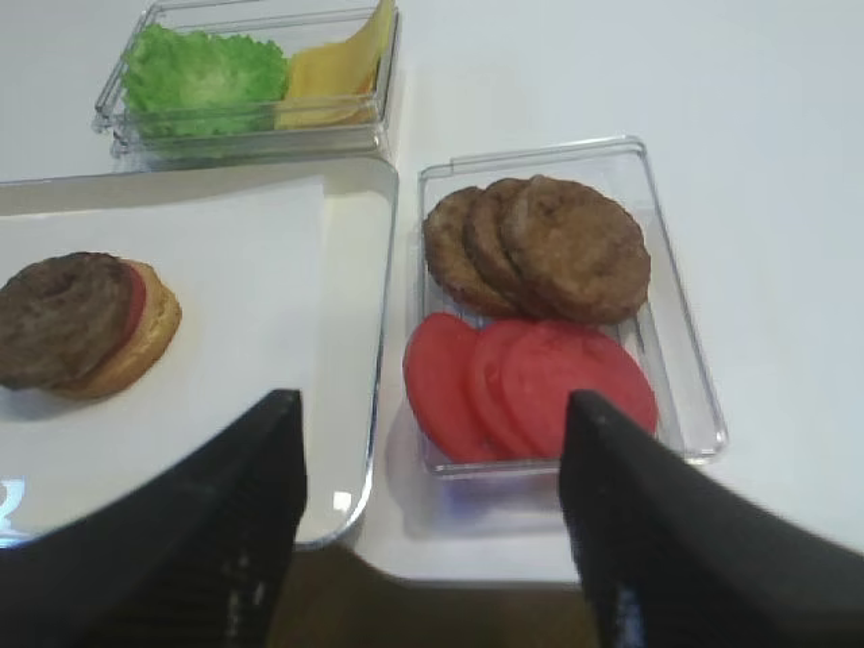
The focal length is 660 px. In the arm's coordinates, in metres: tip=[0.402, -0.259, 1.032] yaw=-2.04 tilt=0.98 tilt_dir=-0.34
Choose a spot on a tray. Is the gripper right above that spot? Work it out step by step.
Tray: pixel (353, 339)
Where the gripper would land: (525, 631)
Gap right in the picture ≈ -0.088 m
Gap up in the picture ≈ 0.154 m
Picture right, in the arm's axes = (cos(yaw), sin(yaw)) = (cos(-2.04), sin(-2.04)) = (-0.452, -0.892)
Picture up, in the arm's axes = (-sin(yaw), cos(yaw)) = (0.892, -0.452)
Move = gap right × picture right + gap up × picture up = -0.088 × (-0.452, -0.892) + 0.154 × (0.892, -0.452) = (0.177, 0.009) m
Target = tip + move = (0.402, -0.259) + (0.177, 0.009) = (0.579, -0.250) m
Length of the move = √(0.177² + 0.009²) = 0.177 m
Lined up (within 0.02 m)? 0.177 ≥ 0.02, so no
